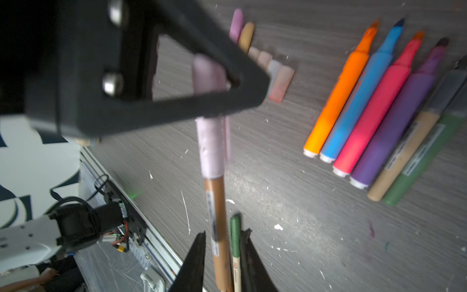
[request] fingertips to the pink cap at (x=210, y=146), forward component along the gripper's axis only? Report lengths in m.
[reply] 0.014m
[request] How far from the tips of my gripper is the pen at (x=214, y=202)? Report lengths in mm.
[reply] 22mm
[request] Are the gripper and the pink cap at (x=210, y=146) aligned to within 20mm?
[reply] no
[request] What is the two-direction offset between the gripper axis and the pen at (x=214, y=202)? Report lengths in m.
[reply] left: 0.004m; up: 0.020m
